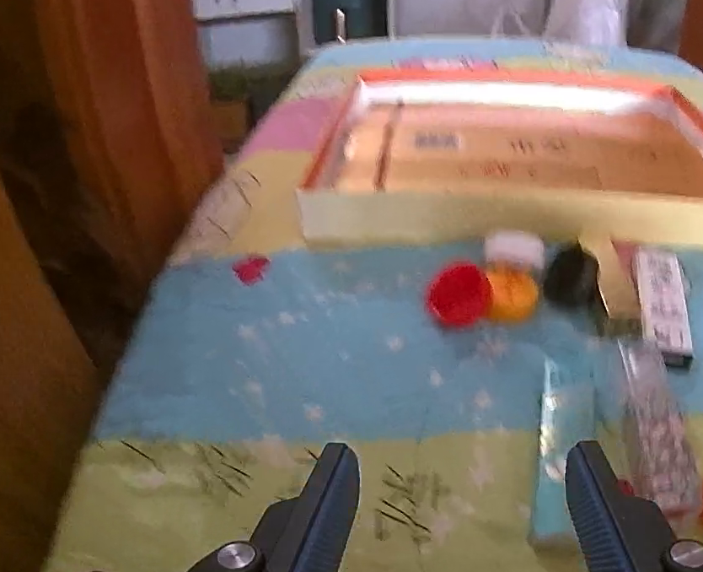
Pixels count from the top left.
[INFO] pixel (346,377) camera range (centimetres): 22.0
[INFO] point-to-point distance pixel (641,407)–pixel (427,455) (centimetres): 8.4
[INFO] viewer distance to pixel (641,407) (centimetres): 16.7
[INFO] camera-to-pixel (59,326) distance (centimetres): 22.4
[INFO] farther item, pixel (40,418) vs pixel (640,256): pixel (640,256)
[INFO] pixel (231,76) distance from lens (centimetres): 198.7
